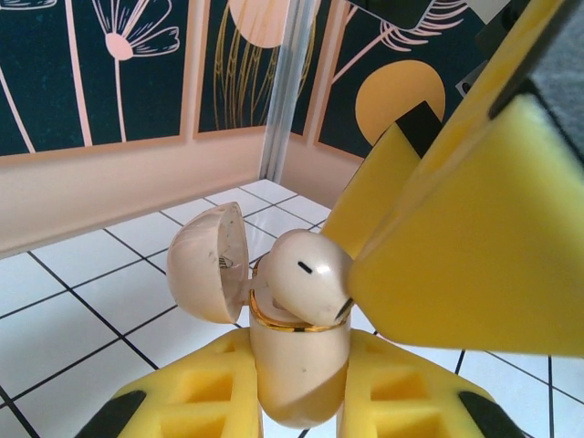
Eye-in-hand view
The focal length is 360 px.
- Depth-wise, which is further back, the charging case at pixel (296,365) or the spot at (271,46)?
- Of the charging case at pixel (296,365) and the spot at (271,46), the camera is farther from the spot at (271,46).
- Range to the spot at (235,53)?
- Relative to the camera, the spot at (235,53) sits at a depth of 66.8 cm.
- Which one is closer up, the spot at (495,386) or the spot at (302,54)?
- The nearer to the camera, of the spot at (495,386) and the spot at (302,54), is the spot at (495,386).
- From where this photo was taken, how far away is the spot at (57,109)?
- In camera coordinates, the spot at (57,109) has a depth of 45.9 cm.
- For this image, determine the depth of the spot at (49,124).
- The spot at (49,124) has a depth from the camera of 45.8 cm.
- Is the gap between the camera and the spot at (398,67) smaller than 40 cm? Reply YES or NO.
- NO
